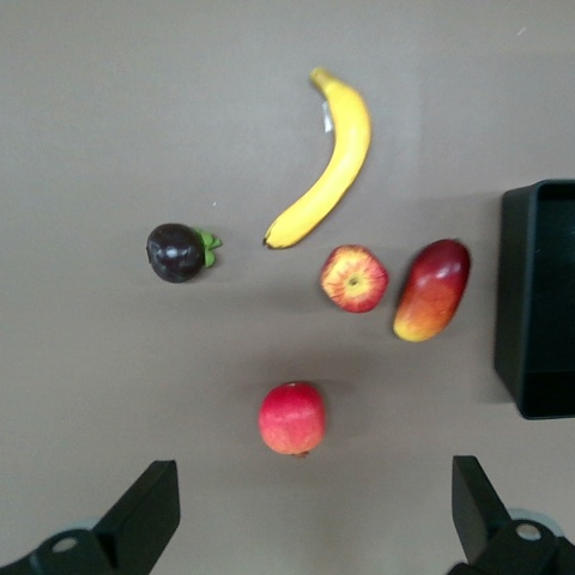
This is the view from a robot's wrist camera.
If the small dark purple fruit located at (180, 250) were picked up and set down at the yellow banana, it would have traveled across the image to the right.
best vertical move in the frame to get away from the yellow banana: down
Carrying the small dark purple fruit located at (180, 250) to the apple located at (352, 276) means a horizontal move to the right in the frame.
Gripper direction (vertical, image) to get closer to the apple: up.
